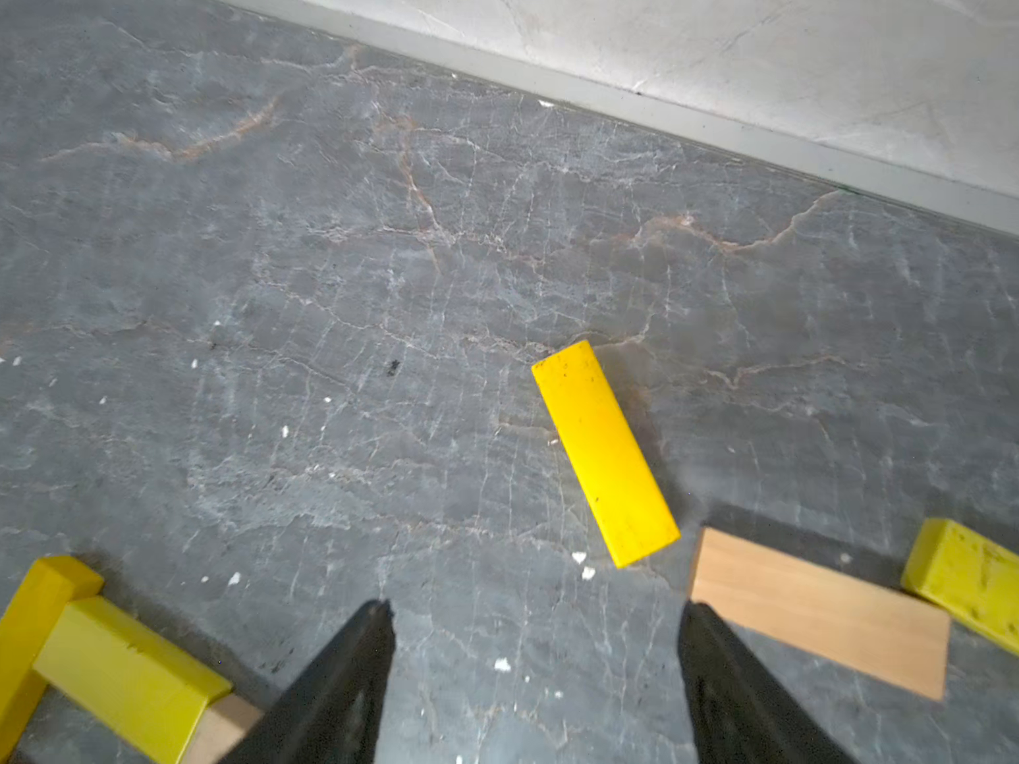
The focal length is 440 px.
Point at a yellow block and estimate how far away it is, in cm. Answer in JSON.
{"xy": [615, 477], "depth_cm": 19.2}
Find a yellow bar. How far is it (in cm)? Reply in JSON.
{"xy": [110, 663], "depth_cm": 20.0}
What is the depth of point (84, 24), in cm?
34.6
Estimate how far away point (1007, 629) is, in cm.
16.3
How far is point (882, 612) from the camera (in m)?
0.17
